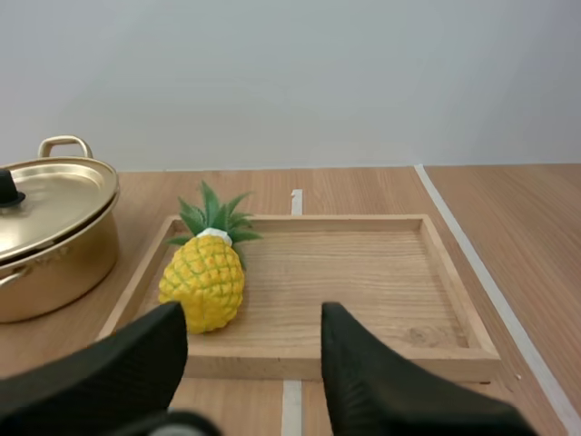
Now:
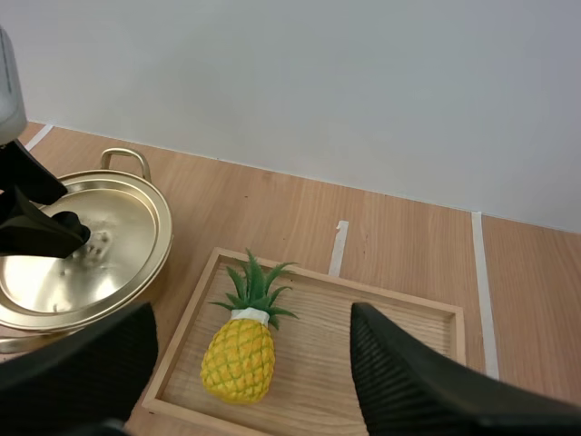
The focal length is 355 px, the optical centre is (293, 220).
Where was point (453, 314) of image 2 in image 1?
[421, 221]
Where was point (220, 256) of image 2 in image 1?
[174, 221]
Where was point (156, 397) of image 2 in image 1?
hidden
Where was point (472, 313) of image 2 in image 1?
[440, 228]
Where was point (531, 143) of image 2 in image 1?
[436, 77]
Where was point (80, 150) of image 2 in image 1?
hidden
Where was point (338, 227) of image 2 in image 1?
[292, 194]
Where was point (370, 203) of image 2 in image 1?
[319, 174]
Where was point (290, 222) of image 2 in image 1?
[245, 198]
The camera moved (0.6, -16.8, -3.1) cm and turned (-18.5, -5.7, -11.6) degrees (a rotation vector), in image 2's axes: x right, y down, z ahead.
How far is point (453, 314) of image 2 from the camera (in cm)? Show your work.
In image 1: (421, 221)
Lens distortion: small
With the camera's turn undone = (421, 221) rotated by (18.5, 5.7, 11.6) degrees = (478, 133)
Shift in y = 133 − 314 = -181 px
Pixels from centre = 133 − 220 = -87 px
Depth = (focal length × move down − pixels from centre × move ahead) ÷ shift = (355 × (-16.8) − (-87) × (-3.1)) ÷ (-181) = (-5964 − 269.7) ÷ (-181) = -6233.7 ÷ (-181) = 34.4 cm
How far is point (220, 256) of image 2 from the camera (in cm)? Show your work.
In image 1: (174, 221)
Lens distortion: small
With the camera's turn undone = (174, 221) rotated by (18.5, 5.7, 11.6) degrees = (220, 83)
Shift in y = 83 − 256 = -173 px
Pixels from centre = 83 − 220 = -137 px
Depth = (focal length × move down − pixels from centre × move ahead) ÷ shift = (355 × (-16.8) − (-137) × (-3.1)) ÷ (-173) = (-5964 − 424.7) ÷ (-173) = -6388.7 ÷ (-173) = 36.9 cm
